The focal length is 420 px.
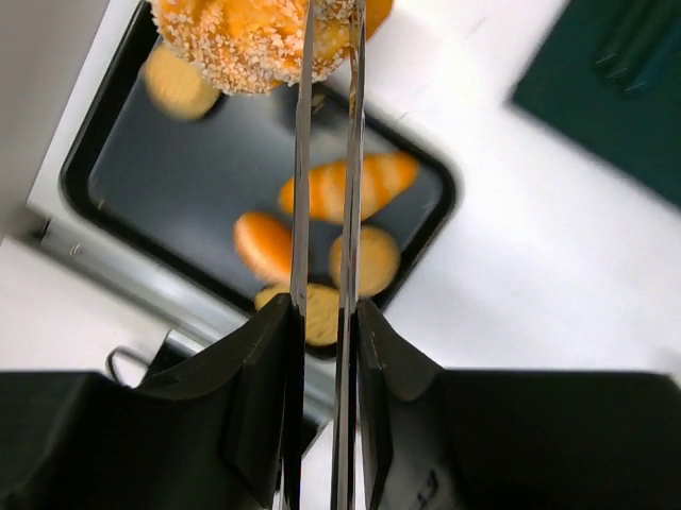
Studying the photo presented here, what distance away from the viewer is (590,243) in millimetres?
423

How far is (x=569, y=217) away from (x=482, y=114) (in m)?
0.137

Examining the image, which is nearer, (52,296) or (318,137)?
(318,137)

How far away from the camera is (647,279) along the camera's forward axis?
0.429m

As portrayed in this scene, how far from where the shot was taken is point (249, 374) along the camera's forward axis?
0.080m

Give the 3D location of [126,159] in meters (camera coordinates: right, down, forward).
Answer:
(-0.214, -0.099, 0.415)

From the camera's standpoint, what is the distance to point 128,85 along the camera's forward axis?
0.398 meters

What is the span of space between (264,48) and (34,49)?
0.884 feet

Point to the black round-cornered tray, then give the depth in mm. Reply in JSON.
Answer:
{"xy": [80, 175], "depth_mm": 411}

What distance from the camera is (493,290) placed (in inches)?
17.19

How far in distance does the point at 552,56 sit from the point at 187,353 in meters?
0.468

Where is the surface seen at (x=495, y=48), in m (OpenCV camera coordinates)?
(0.143, -0.194, 0.381)

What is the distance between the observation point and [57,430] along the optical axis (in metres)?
0.032

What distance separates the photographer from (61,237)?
45.1 cm

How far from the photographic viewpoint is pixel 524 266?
0.430 metres

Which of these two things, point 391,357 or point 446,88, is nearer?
point 391,357

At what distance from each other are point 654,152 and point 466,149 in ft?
0.580

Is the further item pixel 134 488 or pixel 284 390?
pixel 284 390
